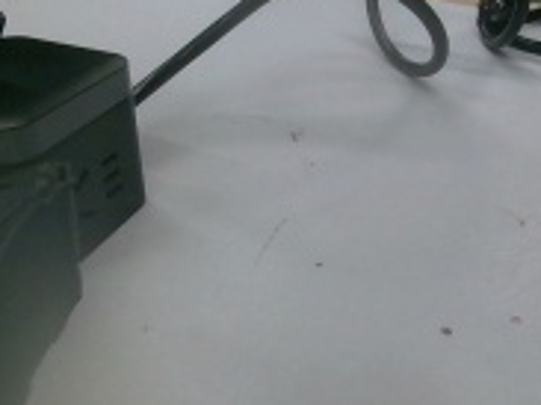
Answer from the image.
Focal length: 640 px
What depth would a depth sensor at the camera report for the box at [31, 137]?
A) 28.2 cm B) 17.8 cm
B

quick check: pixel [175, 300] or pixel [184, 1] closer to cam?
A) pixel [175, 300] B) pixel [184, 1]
A

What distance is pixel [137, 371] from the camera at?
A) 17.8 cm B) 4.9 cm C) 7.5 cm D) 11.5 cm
A

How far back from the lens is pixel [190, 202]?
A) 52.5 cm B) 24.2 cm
B

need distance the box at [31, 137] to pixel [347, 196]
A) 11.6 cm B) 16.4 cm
A

